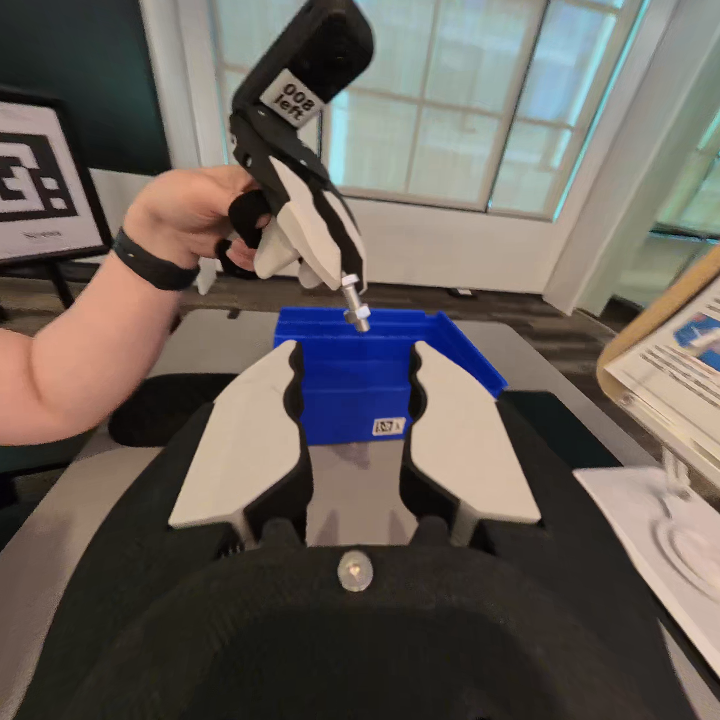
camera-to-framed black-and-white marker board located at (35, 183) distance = 24.1 inches
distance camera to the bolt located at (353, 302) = 7.6 inches
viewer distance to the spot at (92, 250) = 28.7 inches
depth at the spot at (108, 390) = 12.0 inches
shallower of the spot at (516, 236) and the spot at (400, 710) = the spot at (400, 710)
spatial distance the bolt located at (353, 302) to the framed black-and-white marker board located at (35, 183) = 33.1 inches
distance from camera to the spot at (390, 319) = 20.8 inches
